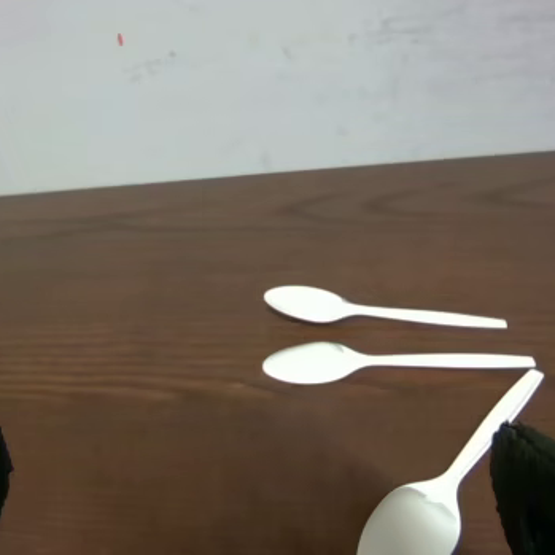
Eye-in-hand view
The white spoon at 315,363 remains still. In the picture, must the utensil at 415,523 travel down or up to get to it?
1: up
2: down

1

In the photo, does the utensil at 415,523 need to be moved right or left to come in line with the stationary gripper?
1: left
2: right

1

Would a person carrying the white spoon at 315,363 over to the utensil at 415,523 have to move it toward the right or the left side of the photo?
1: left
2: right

2

